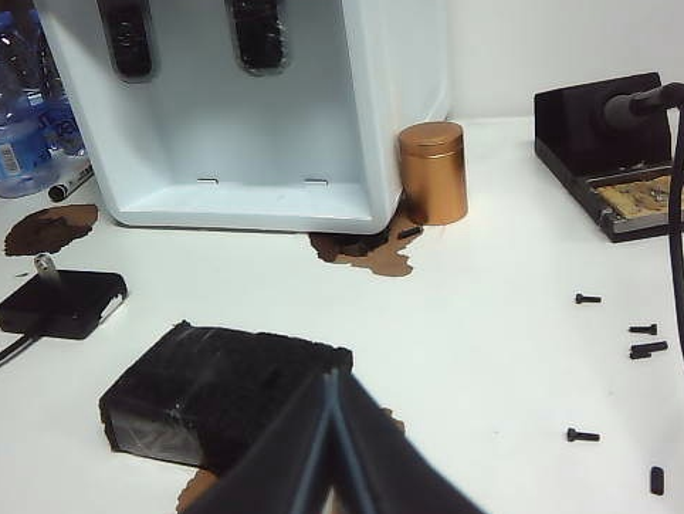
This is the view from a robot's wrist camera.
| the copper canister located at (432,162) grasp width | 4.3 centimeters |
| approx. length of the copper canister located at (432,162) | 7.3 centimeters |
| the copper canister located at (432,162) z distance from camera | 44.9 centimeters |
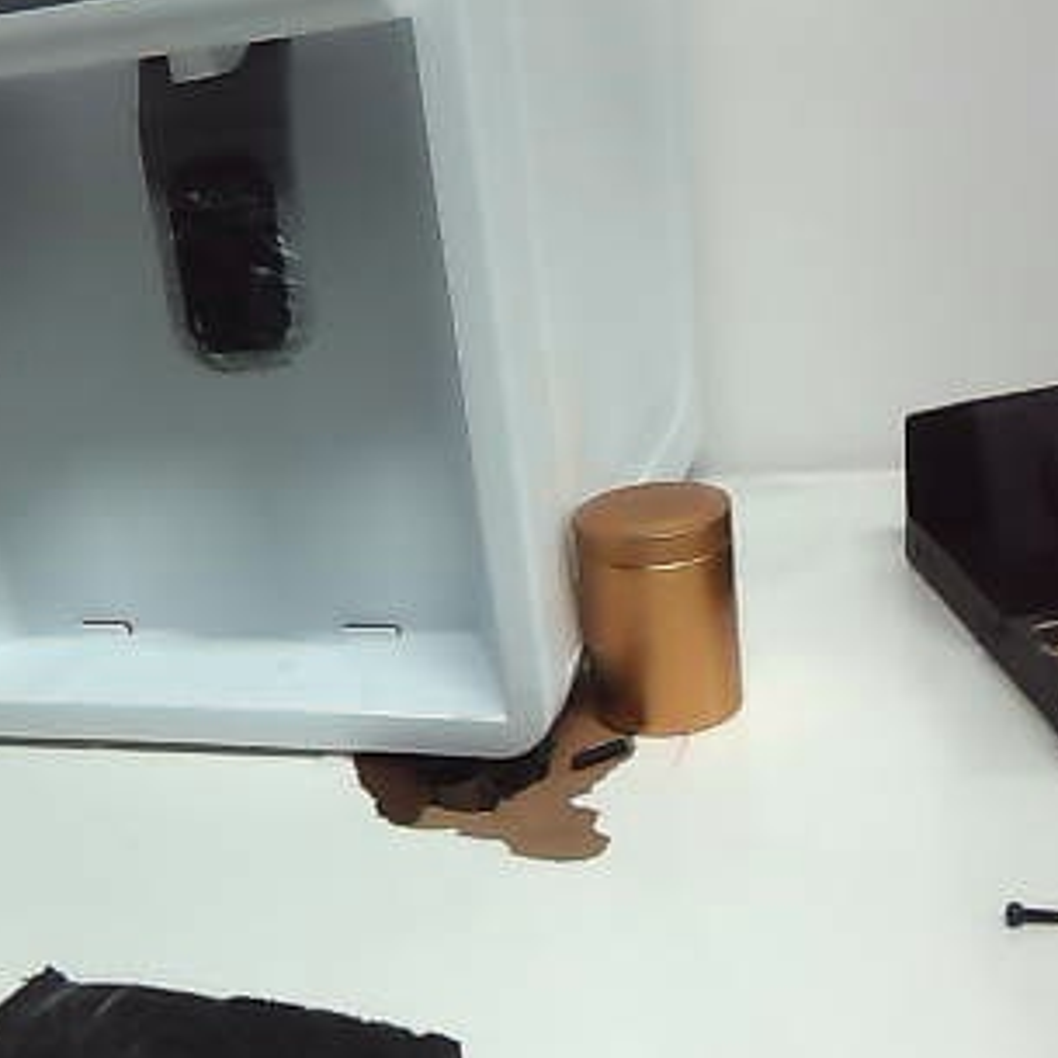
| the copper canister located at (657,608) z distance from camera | 45.3 centimeters |
